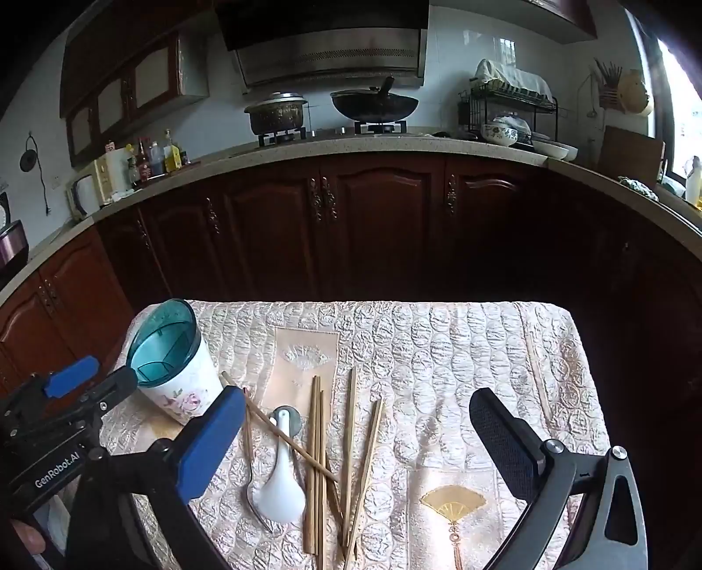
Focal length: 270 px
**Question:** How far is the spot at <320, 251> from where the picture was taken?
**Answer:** 93.7 cm

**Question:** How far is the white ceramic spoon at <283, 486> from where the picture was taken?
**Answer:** 24.2 cm

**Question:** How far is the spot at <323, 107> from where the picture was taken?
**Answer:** 104.2 cm

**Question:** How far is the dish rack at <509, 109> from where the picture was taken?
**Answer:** 93.0 cm

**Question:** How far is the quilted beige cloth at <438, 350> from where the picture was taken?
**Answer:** 36.0 cm

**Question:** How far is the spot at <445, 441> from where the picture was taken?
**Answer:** 27.6 cm

